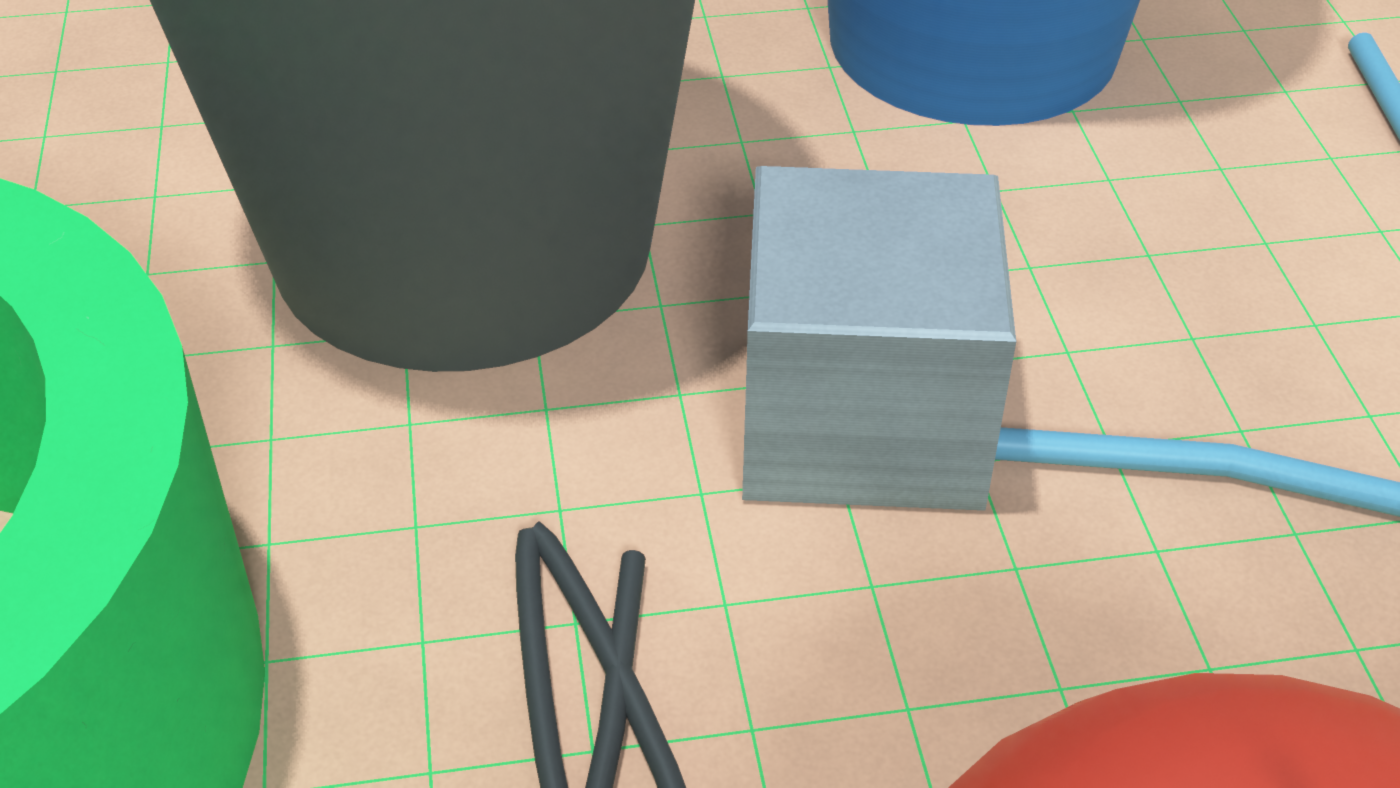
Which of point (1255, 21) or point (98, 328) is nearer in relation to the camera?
point (98, 328)

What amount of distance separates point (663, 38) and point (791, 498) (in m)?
0.064

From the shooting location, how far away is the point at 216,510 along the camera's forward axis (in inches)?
7.71

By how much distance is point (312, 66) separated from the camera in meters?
0.210

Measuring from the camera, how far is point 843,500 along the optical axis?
0.237 m

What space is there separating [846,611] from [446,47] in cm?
8.7

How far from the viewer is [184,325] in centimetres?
26.4

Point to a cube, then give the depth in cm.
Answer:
(876, 338), 21.6 cm

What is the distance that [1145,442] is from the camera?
0.792 ft

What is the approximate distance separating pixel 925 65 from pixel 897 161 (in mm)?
17

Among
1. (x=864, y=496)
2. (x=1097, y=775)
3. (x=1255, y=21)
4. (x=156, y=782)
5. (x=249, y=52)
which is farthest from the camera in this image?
(x=1255, y=21)

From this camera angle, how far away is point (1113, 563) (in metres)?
0.232

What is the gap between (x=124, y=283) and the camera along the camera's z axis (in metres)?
0.198

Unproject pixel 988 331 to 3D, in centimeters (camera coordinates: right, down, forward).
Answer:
(3.6, -0.8, 21.5)

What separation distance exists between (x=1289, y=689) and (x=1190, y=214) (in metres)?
0.151

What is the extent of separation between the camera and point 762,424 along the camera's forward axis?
228mm

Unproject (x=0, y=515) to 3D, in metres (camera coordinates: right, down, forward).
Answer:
(-0.095, 0.017, 0.237)

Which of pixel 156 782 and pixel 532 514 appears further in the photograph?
pixel 532 514
